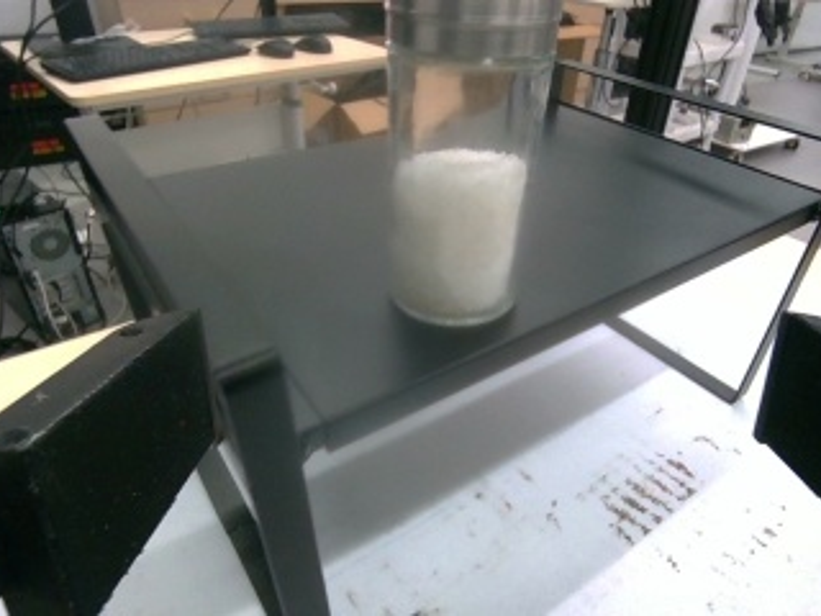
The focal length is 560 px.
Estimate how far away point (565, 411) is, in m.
0.37
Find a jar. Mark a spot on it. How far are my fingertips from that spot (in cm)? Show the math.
Where the fingertips would meet: at (476, 345), depth ~ 11.4 cm
Jar: at (470, 50), depth ~ 13.8 cm
Forward = object depth - fingertip depth = 13.8 - 11.4 = 2.4 cm
Right of the fingertips ~ 0.1 cm
Down from the fingertips ~ -7.2 cm
Total distance = sqrt(forward**2 + right**2 + down**2) = sqrt(2.4**2 + 0.1**2 + (-7.2)**2) = 7.6 cm
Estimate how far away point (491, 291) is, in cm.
18.5
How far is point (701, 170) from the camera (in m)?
0.32
